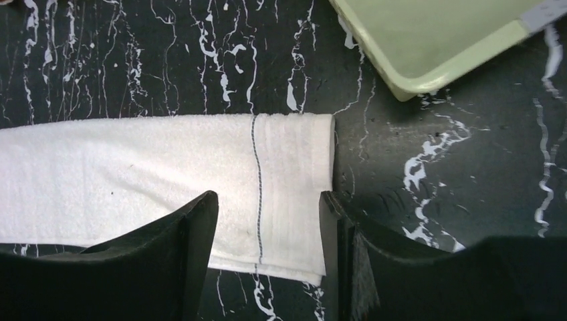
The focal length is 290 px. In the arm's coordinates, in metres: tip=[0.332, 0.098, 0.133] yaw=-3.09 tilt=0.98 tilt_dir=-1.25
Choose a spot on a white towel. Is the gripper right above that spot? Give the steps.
White towel: pixel (99, 175)
Going straight down, the gripper lands at: (320, 188)
Offset right in the image ≈ -0.271 m
Offset up in the image ≈ 0.013 m
Image right, in the arm's axes = (cos(yaw), sin(yaw)) = (cos(-3.09), sin(-3.09)) = (-0.999, -0.052)
Image up, in the arm's axes = (-sin(yaw), cos(yaw)) = (0.052, -0.999)
Move = offset right * image right + offset up * image up = -0.271 * (-0.999, -0.052) + 0.013 * (0.052, -0.999) = (0.271, 0.001) m
Target = tip + move = (0.332, 0.098) + (0.271, 0.001) = (0.603, 0.099) m
Distance to move = sqrt(0.271^2 + 0.001^2) = 0.271 m
Lined up (within 0.02 m)? 0.271 >= 0.02, so no
